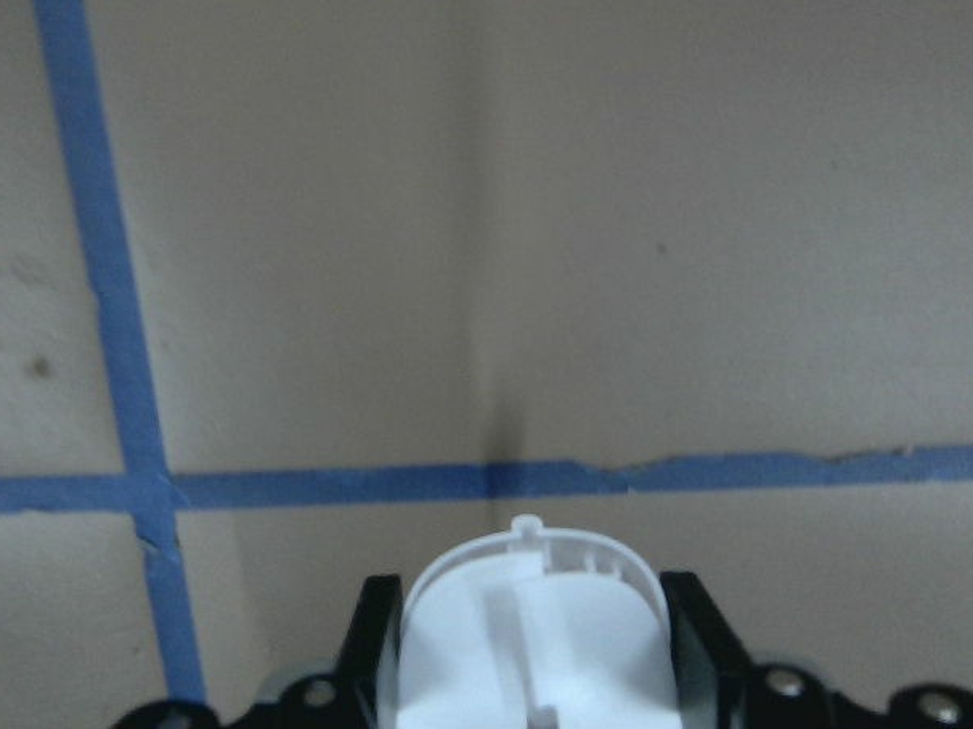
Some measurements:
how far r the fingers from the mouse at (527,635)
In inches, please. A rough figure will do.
1 inch
